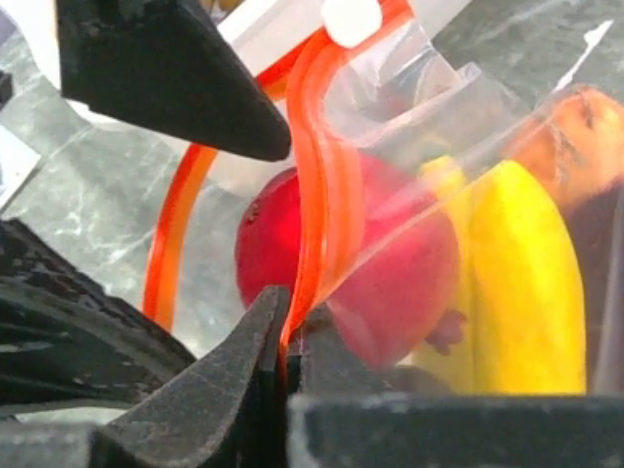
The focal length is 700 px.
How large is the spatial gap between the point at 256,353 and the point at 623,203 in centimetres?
18.2

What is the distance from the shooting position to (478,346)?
0.720 feet

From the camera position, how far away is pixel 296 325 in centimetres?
11.7

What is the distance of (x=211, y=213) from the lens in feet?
1.526

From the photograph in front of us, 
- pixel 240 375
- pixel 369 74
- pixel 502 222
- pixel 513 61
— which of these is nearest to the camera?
pixel 240 375

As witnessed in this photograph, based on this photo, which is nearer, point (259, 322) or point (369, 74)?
point (259, 322)

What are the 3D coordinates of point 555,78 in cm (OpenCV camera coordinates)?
(14.8, -9.5, 42.0)

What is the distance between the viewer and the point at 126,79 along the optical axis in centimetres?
21.3

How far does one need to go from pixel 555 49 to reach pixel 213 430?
0.412m

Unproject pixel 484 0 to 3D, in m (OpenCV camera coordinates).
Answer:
(0.117, -0.158, 0.467)

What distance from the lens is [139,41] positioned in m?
0.203

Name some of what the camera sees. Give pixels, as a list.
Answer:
- zipper (316,190)

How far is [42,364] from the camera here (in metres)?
0.150

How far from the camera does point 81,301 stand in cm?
13.3

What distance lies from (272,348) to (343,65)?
106 millimetres

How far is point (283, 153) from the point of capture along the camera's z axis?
22.4 centimetres

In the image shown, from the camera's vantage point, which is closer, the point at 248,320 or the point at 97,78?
the point at 248,320

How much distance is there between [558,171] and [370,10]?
3.61 inches
